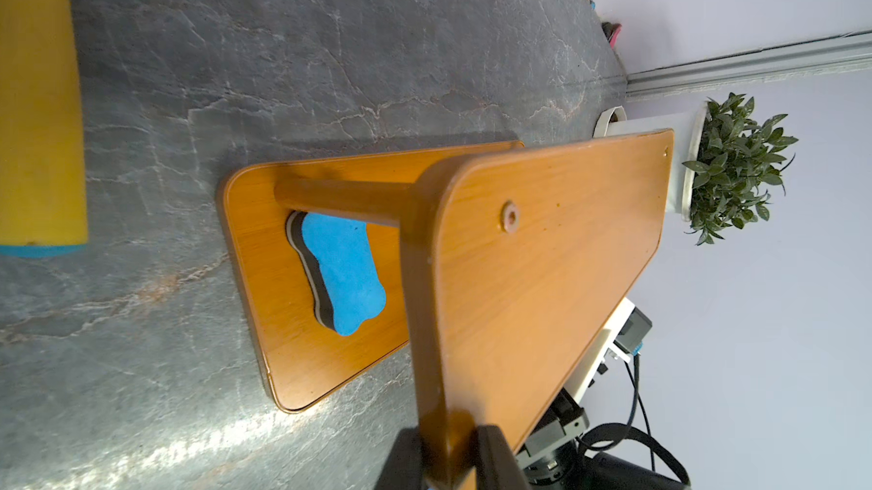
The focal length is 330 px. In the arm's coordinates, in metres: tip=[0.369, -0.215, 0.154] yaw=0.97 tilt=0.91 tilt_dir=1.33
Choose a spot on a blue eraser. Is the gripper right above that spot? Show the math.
Blue eraser: pixel (329, 241)
Going straight down, the gripper lands at: (260, 332)
Error right in the image ≈ 0.028 m
Error up in the image ≈ 0.044 m
Image right, in the arm's axes = (cos(yaw), sin(yaw)) = (cos(0.97), sin(0.97)) = (0.565, 0.825)
Image up, in the arm's axes = (-sin(yaw), cos(yaw)) = (-0.825, 0.565)
Move = error right * image right + error up * image up = 0.028 * (0.565, 0.825) + 0.044 * (-0.825, 0.565) = (-0.020, 0.048) m
Target = tip + move = (0.369, -0.215) + (-0.020, 0.048) = (0.349, -0.167) m
Distance to move = sqrt((-0.020)^2 + 0.048^2) = 0.052 m
Lined up (within 0.02 m)? 0.052 >= 0.02, so no
